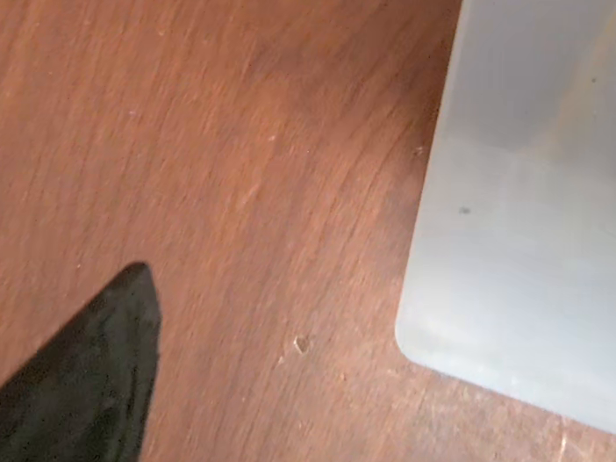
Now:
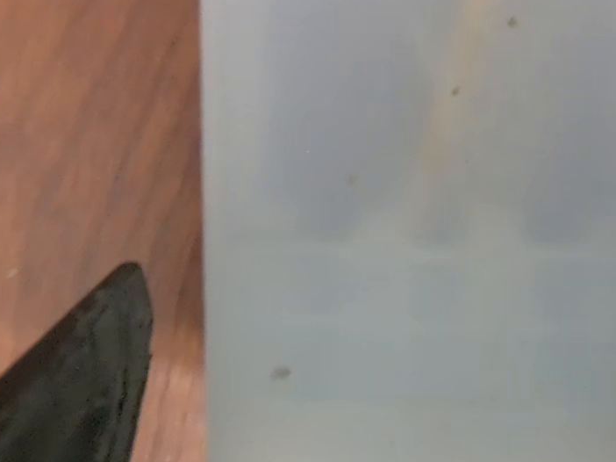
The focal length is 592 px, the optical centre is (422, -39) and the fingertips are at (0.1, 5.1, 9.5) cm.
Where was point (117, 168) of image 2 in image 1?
[353, 90]
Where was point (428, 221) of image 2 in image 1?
[563, 148]
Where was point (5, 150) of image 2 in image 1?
[287, 62]
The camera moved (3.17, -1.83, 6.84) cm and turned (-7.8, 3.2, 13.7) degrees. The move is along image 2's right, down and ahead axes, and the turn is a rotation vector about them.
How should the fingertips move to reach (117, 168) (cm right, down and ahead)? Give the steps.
In image 1: (353, 90)
Lens distortion: small
With the camera's turn undone = (353, 90) rotated by (7.8, -3.2, -13.7) degrees = (344, 25)
Parallax in x = 344 - 117 = 227 px
Pixels from centre = 344 - 422 = -78 px
Depth = (focal length · move right - pixels from centre · move ahead) / parallax = (592 · 3.17 - (-78) · 6.84) / 227 = (1876.64 - (-533.52)) / 227 = 2410.16 / 227 = 10.6 cm
Right of the camera ≈ -5.5 cm
Down from the camera ≈ 3.5 cm
Offset = (right, down, depth) - fingertips = (-5.5, 3.5, 10.6) - (0.1, 5.1, 9.5) = (-5.6, -1.6, 1.1) cm
If I closed now, would that point be between the fingertips? no
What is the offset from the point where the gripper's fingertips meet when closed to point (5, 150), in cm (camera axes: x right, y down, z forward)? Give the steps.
In image 1: (287, 62)
Lens distortion: small
With the camera's turn undone = (287, 62) rotated by (7.8, -3.2, -13.7) degrees = (273, 15)
Parallax in x = 273 - 5 = 268 px
Pixels from centre = 273 - 422 = -149 px
Depth = (focal length · move right - pixels from centre · move ahead) / parallax = (592 · 3.17 - (-149) · 6.84) / 268 = (1876.64 - (-1019.16)) / 268 = 2895.8 / 268 = 10.8 cm
Right of the camera ≈ -7.6 cm
Down from the camera ≈ 3.2 cm
Offset = (right, down, depth) - fingertips = (-7.6, 3.2, 10.8) - (0.1, 5.1, 9.5) = (-7.7, -1.9, 1.3) cm
If I closed now, would that point be between the fingertips? no
